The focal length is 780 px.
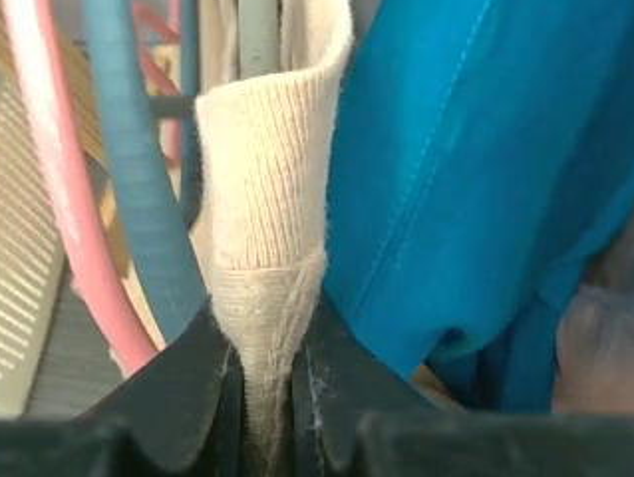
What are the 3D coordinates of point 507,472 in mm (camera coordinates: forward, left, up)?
(34, -8, -10)

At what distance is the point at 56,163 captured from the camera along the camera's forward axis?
17.9 centimetres

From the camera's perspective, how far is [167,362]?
0.099m

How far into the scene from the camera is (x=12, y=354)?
0.597 meters

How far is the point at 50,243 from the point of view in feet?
2.114

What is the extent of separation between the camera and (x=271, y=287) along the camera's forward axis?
9.8 centimetres

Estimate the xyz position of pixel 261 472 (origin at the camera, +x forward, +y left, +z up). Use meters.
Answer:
(0.098, 0.007, -0.029)

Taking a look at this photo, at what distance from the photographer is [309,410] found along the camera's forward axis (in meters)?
0.085

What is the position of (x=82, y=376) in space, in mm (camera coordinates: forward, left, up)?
(632, 191, -112)

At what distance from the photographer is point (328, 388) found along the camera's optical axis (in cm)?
9.2

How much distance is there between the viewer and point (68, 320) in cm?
65.5

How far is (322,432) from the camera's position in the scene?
77mm
